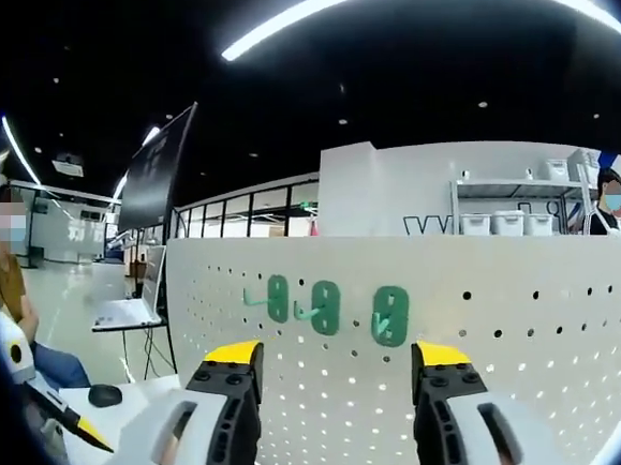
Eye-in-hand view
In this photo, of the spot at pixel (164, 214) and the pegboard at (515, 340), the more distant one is the spot at pixel (164, 214).
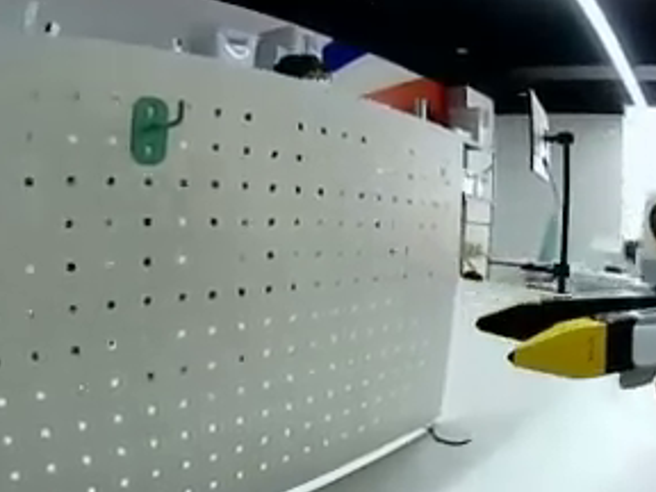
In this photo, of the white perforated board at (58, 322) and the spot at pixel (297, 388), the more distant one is the spot at pixel (297, 388).
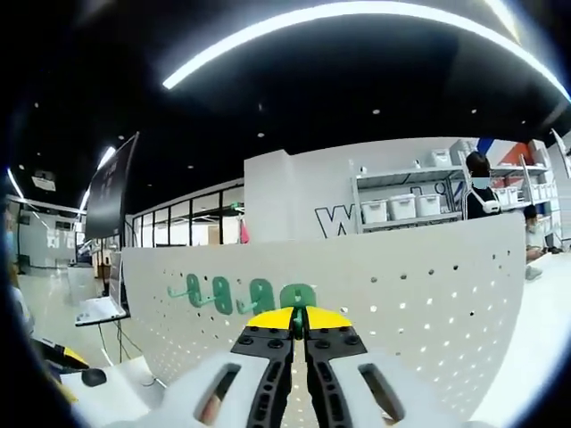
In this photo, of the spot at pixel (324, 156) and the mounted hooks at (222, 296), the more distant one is the spot at pixel (324, 156).
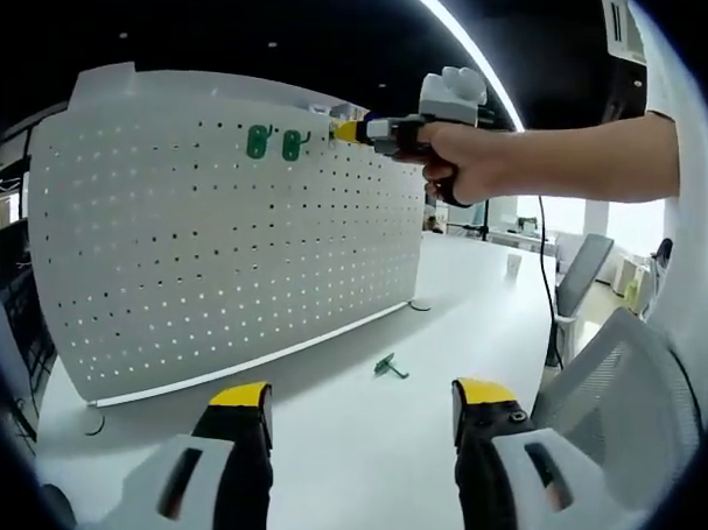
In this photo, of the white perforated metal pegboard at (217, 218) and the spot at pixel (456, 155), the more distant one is the white perforated metal pegboard at (217, 218).
